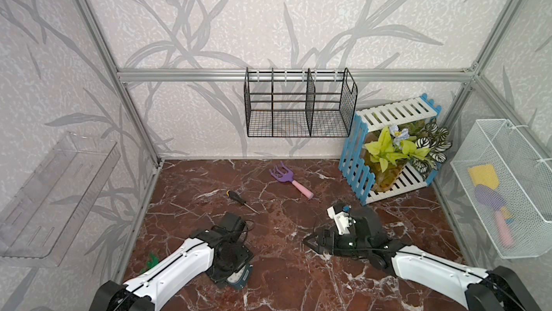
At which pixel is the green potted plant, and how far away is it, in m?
(420, 145), 0.899 m
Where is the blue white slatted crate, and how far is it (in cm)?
(355, 163), 105.3 cm
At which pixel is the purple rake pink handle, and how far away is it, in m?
(285, 174), 1.181 m
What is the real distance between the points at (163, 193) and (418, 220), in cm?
96.2
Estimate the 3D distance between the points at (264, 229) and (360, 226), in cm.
40.4
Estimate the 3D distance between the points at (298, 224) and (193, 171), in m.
0.495
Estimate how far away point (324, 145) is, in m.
1.231
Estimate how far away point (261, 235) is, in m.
0.994
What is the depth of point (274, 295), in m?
0.870
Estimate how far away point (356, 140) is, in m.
1.003
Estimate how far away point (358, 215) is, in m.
0.708
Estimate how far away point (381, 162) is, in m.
0.884
